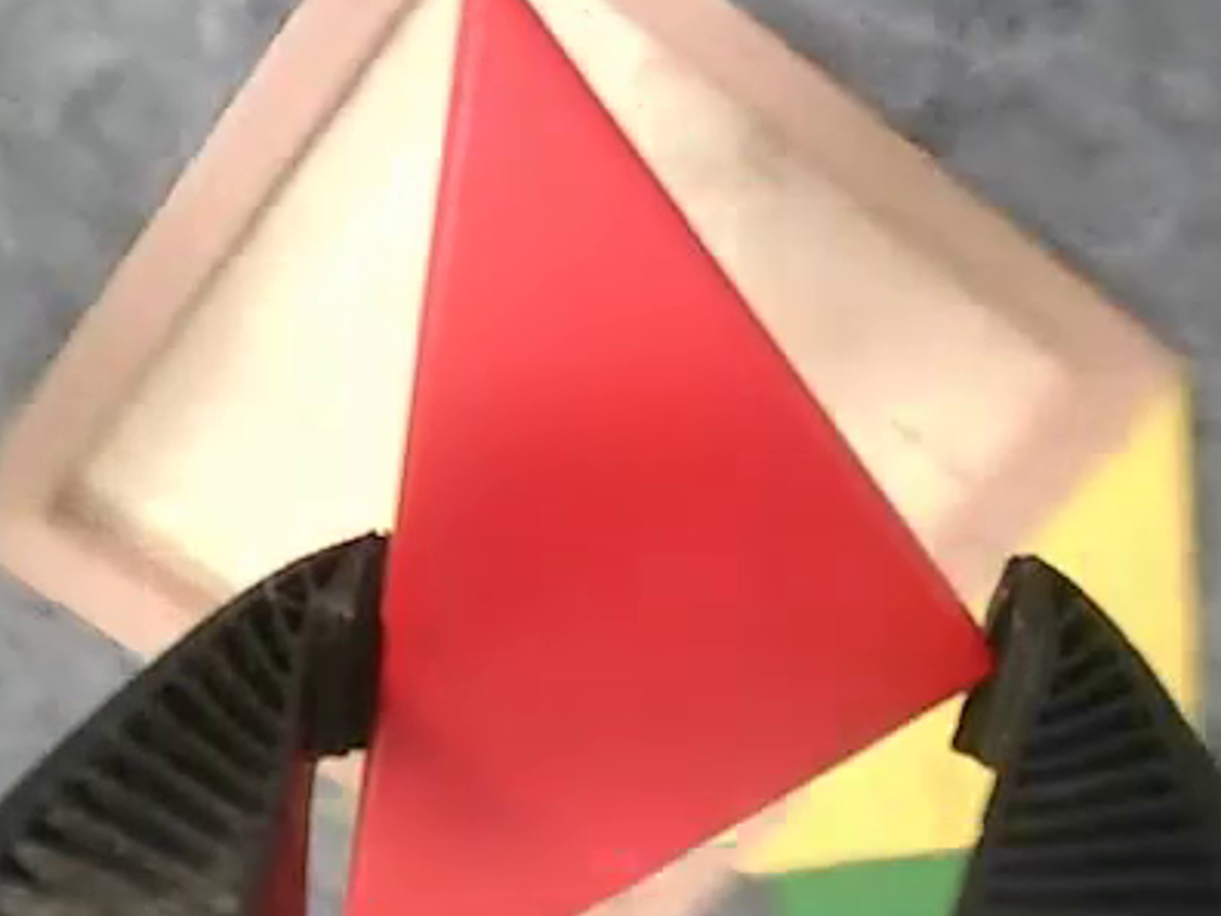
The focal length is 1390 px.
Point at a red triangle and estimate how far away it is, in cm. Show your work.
Position in the image: (667, 639)
Opposite edges: (402, 495), (926, 559)
Apparent span = √((926 - 402)² + (559 - 495)²) = 528 px
Physical span ≈ 4.1 cm
Distance from the camera = focal length × physical span / apparent span = 1390 × 4.1 / 528 = 10.8 cm
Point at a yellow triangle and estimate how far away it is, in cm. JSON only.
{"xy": [904, 800], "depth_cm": 20.4}
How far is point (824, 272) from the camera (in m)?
0.191
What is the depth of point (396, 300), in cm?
19.4
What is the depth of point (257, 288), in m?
0.194
